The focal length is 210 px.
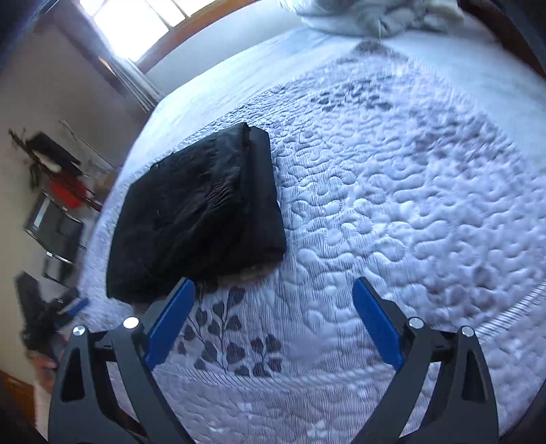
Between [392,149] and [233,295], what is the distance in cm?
26.6

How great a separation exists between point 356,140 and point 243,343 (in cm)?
28.9

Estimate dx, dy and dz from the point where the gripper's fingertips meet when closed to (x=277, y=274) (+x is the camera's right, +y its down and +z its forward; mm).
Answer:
(2, 17, 90)

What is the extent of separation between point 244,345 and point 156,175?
0.918 ft

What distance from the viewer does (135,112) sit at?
1835 millimetres

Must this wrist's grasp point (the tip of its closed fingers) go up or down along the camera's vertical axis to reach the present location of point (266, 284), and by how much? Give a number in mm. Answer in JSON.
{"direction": "down", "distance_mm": 29}

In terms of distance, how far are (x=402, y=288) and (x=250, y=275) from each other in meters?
0.16

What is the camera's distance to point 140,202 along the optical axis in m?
0.29

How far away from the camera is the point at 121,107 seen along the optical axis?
1.71 m

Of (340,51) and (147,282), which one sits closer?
(147,282)

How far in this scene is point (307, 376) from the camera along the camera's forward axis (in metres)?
0.16

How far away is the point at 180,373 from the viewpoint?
207 millimetres

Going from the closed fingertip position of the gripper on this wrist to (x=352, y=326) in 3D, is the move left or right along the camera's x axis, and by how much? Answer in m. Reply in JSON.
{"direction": "right", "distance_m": 0.073}

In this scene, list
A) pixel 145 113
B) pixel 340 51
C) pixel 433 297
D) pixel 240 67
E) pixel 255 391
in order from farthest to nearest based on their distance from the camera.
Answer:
1. pixel 145 113
2. pixel 240 67
3. pixel 340 51
4. pixel 255 391
5. pixel 433 297

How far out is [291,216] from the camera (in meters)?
0.24

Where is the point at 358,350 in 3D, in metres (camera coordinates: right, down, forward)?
(0.079, 0.118, 0.157)

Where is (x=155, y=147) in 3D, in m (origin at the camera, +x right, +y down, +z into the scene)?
(-0.429, -0.276, 0.625)

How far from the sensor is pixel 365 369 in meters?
0.14

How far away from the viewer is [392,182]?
0.20 m

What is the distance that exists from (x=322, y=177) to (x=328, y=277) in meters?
0.12

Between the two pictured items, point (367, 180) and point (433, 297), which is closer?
point (433, 297)

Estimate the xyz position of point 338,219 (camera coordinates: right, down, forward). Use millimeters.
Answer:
(68, -6, 217)

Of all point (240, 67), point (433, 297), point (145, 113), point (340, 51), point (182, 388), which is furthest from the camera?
point (145, 113)

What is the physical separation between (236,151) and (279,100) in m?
0.26

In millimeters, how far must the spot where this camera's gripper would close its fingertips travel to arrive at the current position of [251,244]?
91

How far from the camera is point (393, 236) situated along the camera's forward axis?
0.18 m

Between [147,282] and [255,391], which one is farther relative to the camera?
[147,282]
